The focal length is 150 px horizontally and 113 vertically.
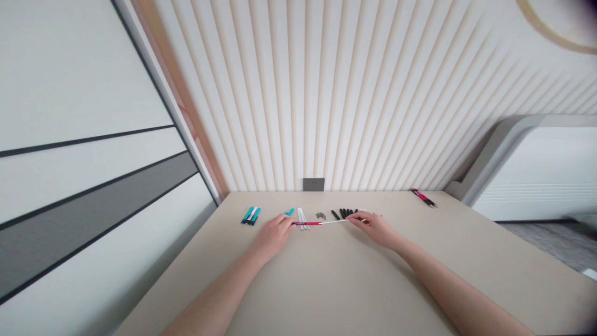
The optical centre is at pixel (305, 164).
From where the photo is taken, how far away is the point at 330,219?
477 millimetres

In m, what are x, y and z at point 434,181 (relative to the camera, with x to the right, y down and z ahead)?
(0.574, 0.098, 0.659)

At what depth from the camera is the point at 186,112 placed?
1.391 ft

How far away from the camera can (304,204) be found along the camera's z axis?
0.553 meters

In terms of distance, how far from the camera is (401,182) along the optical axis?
643mm

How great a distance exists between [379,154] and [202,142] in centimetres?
62.2

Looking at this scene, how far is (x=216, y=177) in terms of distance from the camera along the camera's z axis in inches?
23.02

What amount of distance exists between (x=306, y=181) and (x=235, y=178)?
0.284 m

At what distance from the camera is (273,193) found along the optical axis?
0.622 m

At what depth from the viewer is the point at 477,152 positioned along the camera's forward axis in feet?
1.841

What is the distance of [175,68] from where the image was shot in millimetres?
359

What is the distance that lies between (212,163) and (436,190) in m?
0.984

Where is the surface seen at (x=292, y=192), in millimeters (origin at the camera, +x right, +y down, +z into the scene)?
(-57, 156, 642)

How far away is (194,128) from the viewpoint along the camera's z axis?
456mm

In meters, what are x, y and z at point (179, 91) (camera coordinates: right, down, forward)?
(-0.337, -0.260, 0.393)
